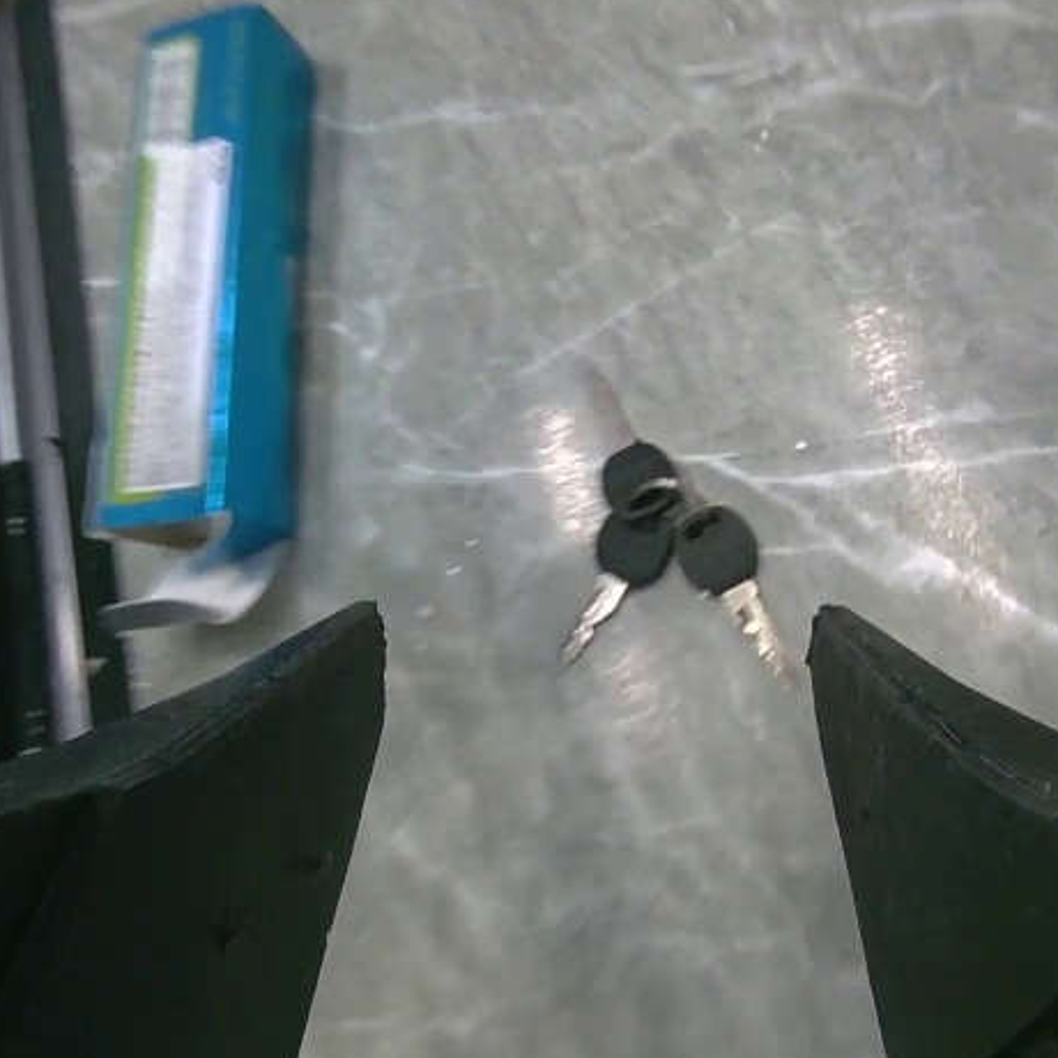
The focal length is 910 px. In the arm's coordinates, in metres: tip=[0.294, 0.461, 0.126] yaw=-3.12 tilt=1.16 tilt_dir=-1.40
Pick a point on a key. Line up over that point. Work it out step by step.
Key: at (716, 548)
Where the gripper would land: (736, 678)
Offset right in the image ≈ -0.003 m
Offset up in the image ≈ 0.035 m
Image right, in the arm's axes = (cos(yaw), sin(yaw)) = (cos(-3.12), sin(-3.12)) = (-1.000, -0.022)
Image up, in the arm's axes = (-sin(yaw), cos(yaw)) = (0.022, -1.000)
Move = offset right × image right + offset up × image up = -0.003 × (-1.000, -0.022) + 0.035 × (0.022, -1.000) = (0.004, -0.035) m
New position = tip + move = (0.294, 0.461) + (0.004, -0.035) = (0.298, 0.426) m
Distance to move = √(0.004² + (-0.035)²) = 0.035 m
Lined up already (within 0.02 m)? 0.035 ≥ 0.02, so no
